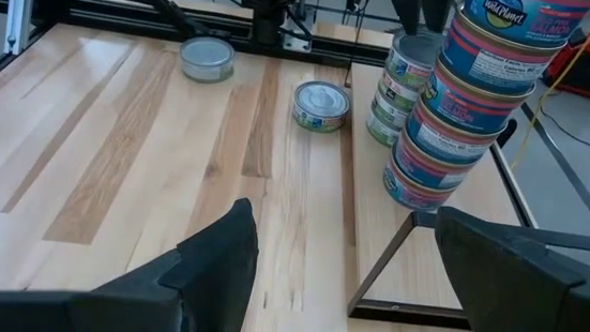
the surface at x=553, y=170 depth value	179.4 cm.
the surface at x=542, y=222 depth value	154.8 cm.
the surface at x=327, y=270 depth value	37.6 cm.
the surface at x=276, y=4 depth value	57.9 cm.
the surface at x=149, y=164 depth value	44.3 cm.
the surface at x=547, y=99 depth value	229.0 cm.
